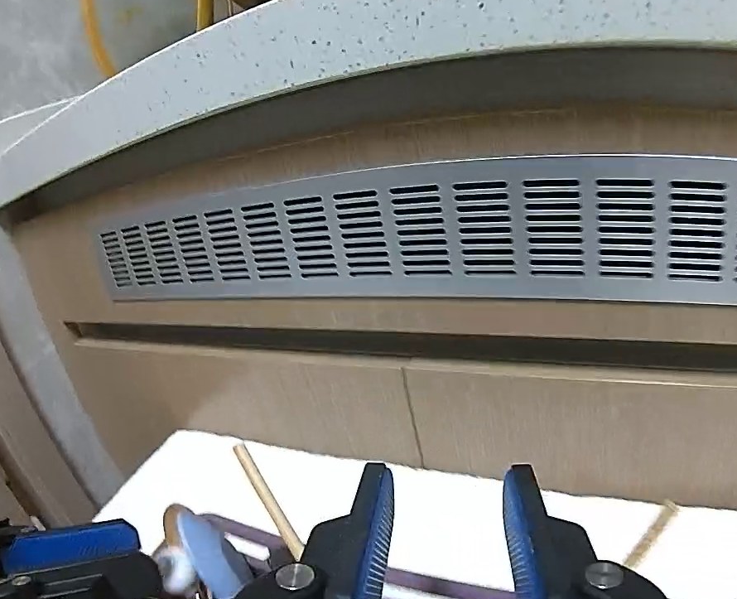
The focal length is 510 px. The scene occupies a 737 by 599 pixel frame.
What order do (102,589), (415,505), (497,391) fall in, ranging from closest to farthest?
(102,589) < (497,391) < (415,505)

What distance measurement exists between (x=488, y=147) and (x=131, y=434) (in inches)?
21.51

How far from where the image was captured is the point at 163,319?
1.427 feet

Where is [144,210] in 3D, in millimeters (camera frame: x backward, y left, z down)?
(-389, 186, -75)

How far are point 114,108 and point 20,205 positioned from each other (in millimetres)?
284

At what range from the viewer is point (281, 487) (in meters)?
0.389

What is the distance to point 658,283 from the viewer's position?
0.236 meters

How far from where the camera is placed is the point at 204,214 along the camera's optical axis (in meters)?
0.358

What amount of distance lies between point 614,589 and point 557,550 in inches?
0.69

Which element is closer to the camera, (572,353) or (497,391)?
(572,353)

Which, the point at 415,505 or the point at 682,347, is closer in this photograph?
the point at 682,347

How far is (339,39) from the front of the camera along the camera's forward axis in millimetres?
234

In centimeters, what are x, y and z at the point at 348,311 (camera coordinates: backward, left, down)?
(-33.7, 1.3, 0.8)

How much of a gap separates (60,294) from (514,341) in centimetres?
50.1

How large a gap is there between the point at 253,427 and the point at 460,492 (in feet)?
0.657

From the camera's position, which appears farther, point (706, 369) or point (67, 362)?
point (67, 362)

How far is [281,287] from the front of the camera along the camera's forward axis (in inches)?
13.92

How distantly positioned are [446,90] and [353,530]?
0.725ft

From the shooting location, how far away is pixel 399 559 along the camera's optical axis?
0.303 metres

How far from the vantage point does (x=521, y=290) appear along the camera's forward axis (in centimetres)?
27.5

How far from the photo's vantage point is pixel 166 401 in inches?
19.63

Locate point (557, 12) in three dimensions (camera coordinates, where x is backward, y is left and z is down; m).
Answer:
(-0.184, -0.076, -0.126)

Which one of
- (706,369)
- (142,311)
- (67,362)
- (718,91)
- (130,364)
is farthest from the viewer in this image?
(67,362)
